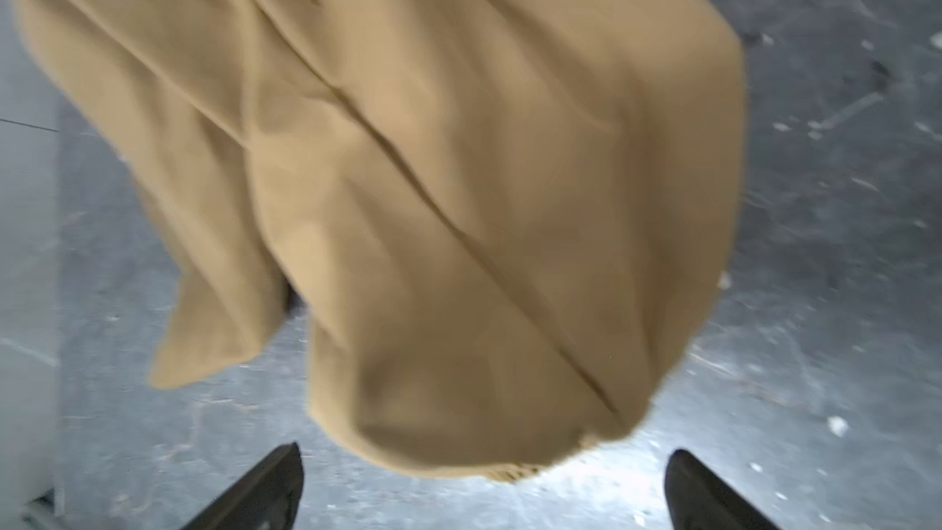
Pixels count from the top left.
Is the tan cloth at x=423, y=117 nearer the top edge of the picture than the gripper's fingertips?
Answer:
yes
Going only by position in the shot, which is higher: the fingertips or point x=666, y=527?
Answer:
the fingertips
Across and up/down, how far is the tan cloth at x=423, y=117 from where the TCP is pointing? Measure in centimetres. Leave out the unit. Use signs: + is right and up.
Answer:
(-2.0, 6.8)
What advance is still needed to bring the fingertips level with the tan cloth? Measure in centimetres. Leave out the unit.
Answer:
7.7
